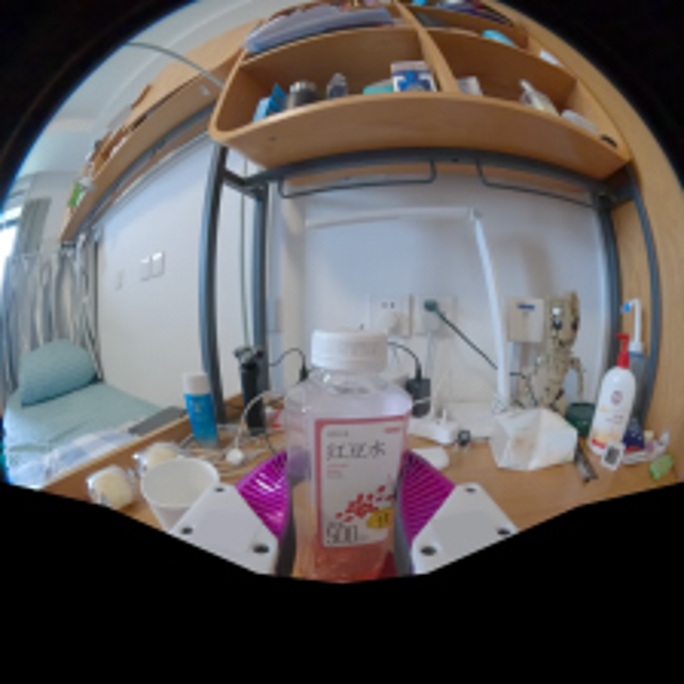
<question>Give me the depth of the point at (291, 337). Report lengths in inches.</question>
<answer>23.4</answer>
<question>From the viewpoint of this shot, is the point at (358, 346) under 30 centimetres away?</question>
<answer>yes</answer>
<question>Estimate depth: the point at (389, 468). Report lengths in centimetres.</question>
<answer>10.8</answer>
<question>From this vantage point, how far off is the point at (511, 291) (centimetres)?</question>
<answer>45.0</answer>
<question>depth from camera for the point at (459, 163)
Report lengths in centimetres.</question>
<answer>35.3</answer>
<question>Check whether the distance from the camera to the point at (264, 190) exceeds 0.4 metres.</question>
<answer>yes</answer>
